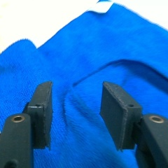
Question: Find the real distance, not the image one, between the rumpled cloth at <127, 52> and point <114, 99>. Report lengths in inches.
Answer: About 5.2 inches

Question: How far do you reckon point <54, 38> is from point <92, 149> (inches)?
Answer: About 5.7 inches

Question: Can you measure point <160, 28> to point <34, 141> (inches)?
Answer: About 9.0 inches

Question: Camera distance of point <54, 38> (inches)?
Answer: About 7.9 inches

